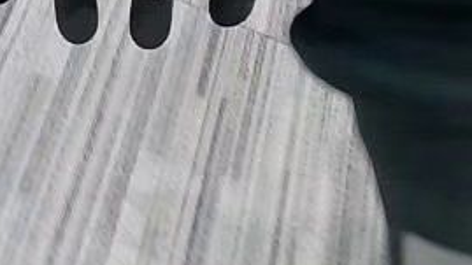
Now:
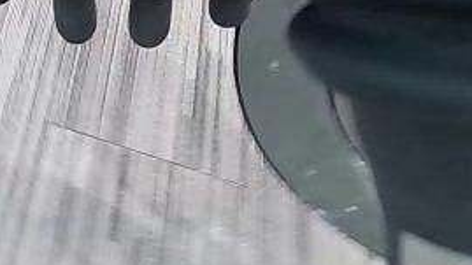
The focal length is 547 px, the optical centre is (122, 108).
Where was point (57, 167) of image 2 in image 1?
hidden
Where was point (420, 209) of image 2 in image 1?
on the gripper
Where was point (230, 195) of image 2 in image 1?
hidden
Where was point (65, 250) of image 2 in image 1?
[169, 91]
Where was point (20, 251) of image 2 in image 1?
[127, 85]
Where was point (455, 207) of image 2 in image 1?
on the gripper
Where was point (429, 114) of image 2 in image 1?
on the gripper
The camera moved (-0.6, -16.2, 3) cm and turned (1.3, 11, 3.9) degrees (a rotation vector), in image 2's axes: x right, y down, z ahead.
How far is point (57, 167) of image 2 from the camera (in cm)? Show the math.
Same point in image 1: hidden, so can't triangulate
Depth by eye ≈ 63.8 cm
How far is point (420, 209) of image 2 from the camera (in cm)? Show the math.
Same point in image 1: it moves with the camera, so can't triangulate
Depth by eye ≈ 7.2 cm
